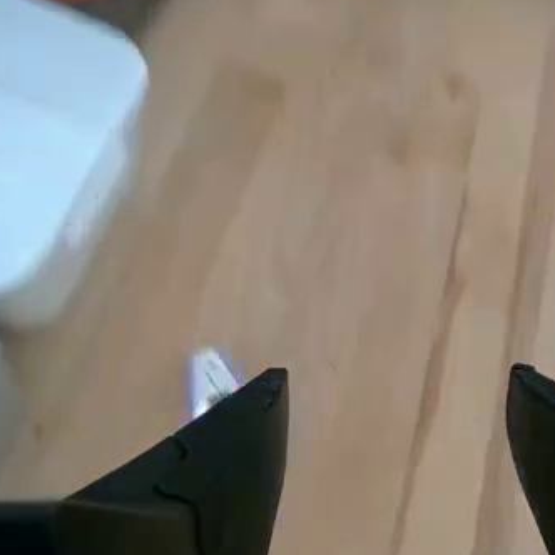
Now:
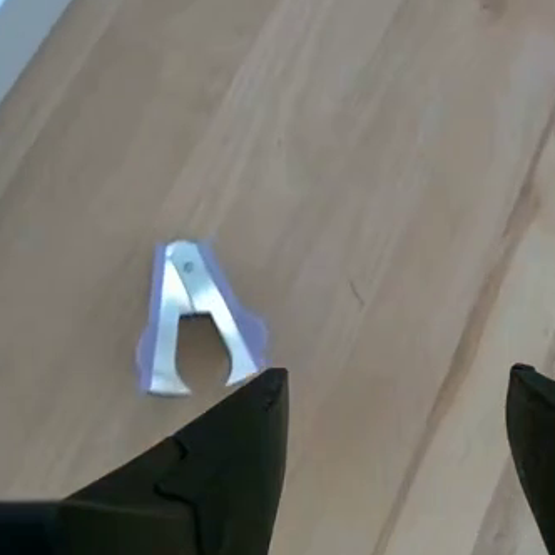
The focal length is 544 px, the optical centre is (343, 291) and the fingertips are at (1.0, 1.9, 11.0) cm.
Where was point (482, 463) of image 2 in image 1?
[464, 485]
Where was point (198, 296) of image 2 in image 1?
[222, 386]
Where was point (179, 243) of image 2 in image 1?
[204, 351]
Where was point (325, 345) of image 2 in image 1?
[318, 410]
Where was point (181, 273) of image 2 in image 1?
[208, 372]
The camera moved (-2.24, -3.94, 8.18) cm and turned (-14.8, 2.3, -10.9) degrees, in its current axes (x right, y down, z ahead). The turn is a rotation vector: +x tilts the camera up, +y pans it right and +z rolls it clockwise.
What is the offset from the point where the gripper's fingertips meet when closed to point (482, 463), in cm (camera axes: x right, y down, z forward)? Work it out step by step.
In image 1: (464, 485)
Lens distortion: small
With the camera's turn undone = (464, 485) rotated by (14.8, -2.3, 10.9) degrees = (411, 353)
Shift in y = 353 - 463 = -110 px
Pixels from centre = 353 - 291 = 62 px
Depth = (focal length * move down - pixels from centre * move ahead) / shift = (544 * (-3.94) - 62 * 8.18) / (-110) = (-2143.36 - 507.16) / (-110) = -2650.52 / (-110) = 24.1 cm
Right of the camera = (x - centre x) * depth / focal length = (482 - 343) * 24.1 / 544 = 6.2 cm
Down from the camera = (y - centre y) * depth / focal length = (463 - 291) * 24.1 / 544 = 7.6 cm
Offset = (right, down, depth) - fingertips = (6.2, 7.6, 24.1) - (1.0, 1.9, 11.0) = (5.2, 5.7, 13.1) cm
Between the fingers? no
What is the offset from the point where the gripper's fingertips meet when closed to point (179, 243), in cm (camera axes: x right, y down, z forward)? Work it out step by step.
In image 1: (204, 351)
Lens distortion: small
With the camera's turn undone = (204, 351) rotated by (14.8, -2.3, 10.9) degrees = (183, 180)
Shift in y = 180 - 243 = -63 px
Pixels from centre = 180 - 291 = -111 px
Depth = (focal length * move down - pixels from centre * move ahead) / shift = (544 * (-3.94) - (-111) * 8.18) / (-63) = (-2143.36 - (-907.98)) / (-63) = -1235.38 / (-63) = 19.6 cm
Right of the camera = (x - centre x) * depth / focal length = (179 - 343) * 19.6 / 544 = -5.9 cm
Down from the camera = (y - centre y) * depth / focal length = (243 - 291) * 19.6 / 544 = -1.7 cm
Offset = (right, down, depth) - fingertips = (-5.9, -1.7, 19.6) - (1.0, 1.9, 11.0) = (-6.9, -3.6, 8.6) cm
Between the fingers? no
